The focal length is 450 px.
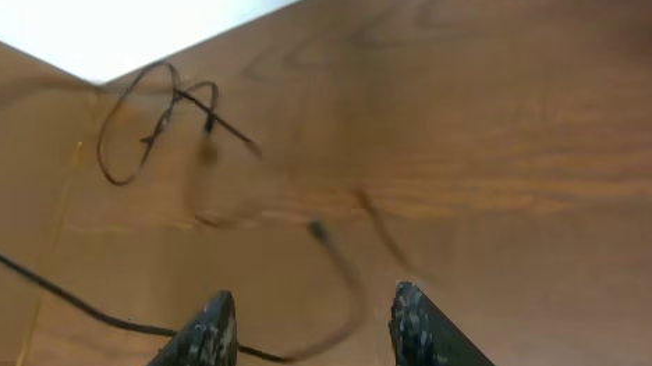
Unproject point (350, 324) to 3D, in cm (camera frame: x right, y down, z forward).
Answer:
(2.5, 15.0, 48.6)

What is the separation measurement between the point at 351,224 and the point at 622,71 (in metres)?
0.296

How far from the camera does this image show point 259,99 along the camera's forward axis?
0.671 meters

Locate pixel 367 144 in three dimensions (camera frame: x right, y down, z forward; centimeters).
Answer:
(4.8, -4.7, 53.8)

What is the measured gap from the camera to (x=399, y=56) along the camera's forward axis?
546 millimetres

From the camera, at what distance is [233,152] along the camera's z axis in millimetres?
673

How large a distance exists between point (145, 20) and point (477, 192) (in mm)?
636

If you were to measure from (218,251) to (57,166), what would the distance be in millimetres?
545

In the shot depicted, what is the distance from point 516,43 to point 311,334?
0.379 metres

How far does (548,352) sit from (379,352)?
0.504 ft

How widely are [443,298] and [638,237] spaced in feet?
0.545

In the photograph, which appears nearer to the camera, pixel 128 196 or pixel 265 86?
pixel 265 86

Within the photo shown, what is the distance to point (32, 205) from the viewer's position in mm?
897

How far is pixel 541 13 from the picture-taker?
0.460 metres

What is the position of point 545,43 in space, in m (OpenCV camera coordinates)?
(0.215, -0.137, 0.448)

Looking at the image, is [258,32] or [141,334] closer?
[141,334]

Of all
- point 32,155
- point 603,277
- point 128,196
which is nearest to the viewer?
point 603,277

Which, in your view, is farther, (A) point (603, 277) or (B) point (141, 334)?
(B) point (141, 334)

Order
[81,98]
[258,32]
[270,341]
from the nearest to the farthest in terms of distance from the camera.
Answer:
1. [270,341]
2. [258,32]
3. [81,98]

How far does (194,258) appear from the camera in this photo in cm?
65.6

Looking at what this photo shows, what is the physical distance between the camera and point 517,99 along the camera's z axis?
1.476ft

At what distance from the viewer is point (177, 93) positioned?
2.657 feet

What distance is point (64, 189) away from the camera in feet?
3.122
